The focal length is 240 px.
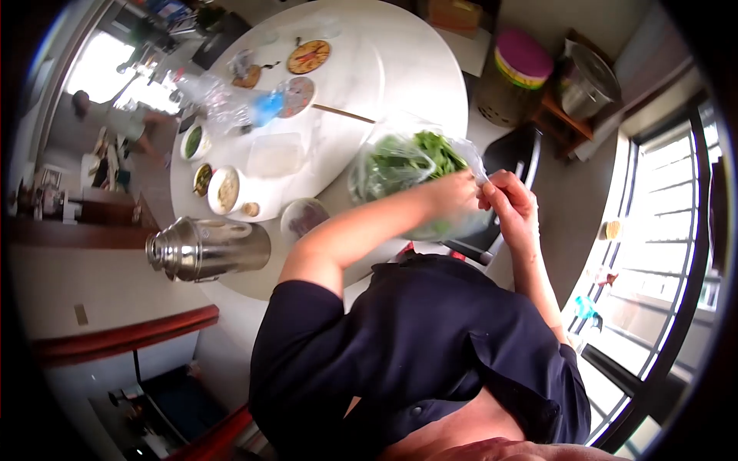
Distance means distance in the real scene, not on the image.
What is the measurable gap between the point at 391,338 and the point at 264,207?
0.590 metres

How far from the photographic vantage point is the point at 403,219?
0.371 metres

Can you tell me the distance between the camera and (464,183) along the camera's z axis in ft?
1.268

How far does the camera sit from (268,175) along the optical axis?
65.7cm

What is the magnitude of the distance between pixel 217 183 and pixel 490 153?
906 millimetres

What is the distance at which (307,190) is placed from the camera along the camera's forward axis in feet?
2.090

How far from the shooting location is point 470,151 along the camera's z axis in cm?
27.4

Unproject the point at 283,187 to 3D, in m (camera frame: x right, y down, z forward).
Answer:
(-0.242, -0.084, 0.651)

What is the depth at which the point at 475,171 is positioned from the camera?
0.882 feet

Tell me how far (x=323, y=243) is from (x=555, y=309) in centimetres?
40.4

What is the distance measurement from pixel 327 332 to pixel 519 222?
0.837ft

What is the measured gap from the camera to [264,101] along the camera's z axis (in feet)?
1.943

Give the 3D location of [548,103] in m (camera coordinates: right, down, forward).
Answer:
(0.917, -0.569, 0.825)

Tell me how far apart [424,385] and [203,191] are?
820 mm

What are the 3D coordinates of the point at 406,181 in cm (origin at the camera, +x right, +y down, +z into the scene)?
(7.2, -6.3, 42.3)

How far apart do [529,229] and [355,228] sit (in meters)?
0.252

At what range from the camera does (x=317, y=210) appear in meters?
0.592

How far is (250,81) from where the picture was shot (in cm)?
71.1
